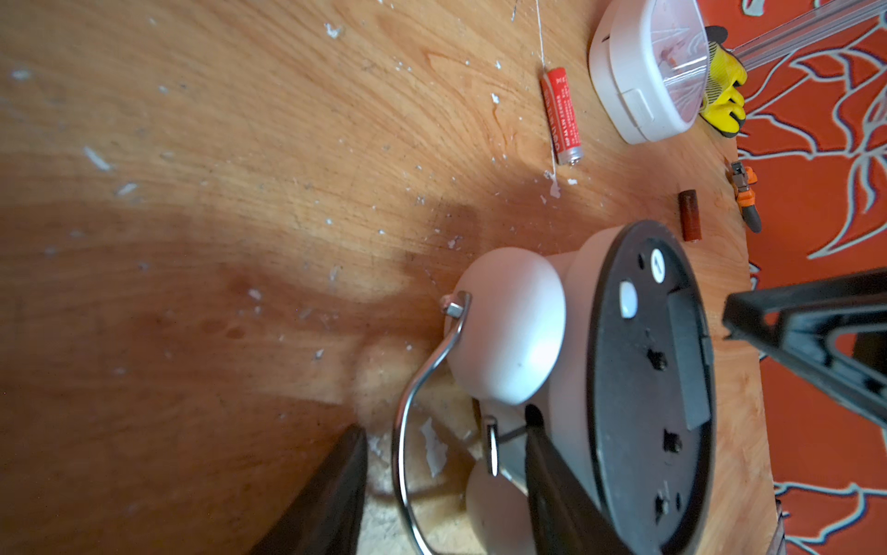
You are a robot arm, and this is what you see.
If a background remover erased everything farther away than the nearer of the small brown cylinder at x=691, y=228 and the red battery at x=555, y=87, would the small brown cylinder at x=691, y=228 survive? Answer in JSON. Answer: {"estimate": "no"}
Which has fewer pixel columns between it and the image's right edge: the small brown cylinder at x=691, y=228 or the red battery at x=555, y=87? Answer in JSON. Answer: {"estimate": "the small brown cylinder"}
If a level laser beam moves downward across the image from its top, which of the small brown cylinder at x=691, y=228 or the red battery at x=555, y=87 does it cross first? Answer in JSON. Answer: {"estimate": "the red battery"}
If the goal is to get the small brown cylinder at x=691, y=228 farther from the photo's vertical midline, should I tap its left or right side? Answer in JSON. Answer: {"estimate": "left"}
